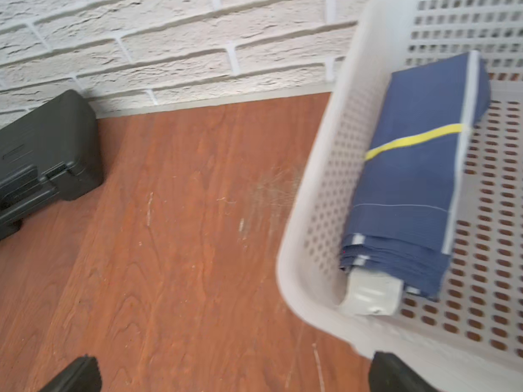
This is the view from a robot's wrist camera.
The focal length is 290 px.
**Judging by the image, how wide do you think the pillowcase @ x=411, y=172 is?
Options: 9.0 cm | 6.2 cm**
9.0 cm

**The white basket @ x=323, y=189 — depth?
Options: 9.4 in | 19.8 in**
9.4 in

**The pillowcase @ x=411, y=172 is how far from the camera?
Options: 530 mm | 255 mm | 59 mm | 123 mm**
255 mm

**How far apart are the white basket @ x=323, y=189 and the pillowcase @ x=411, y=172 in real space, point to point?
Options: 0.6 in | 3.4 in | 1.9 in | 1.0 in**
3.4 in

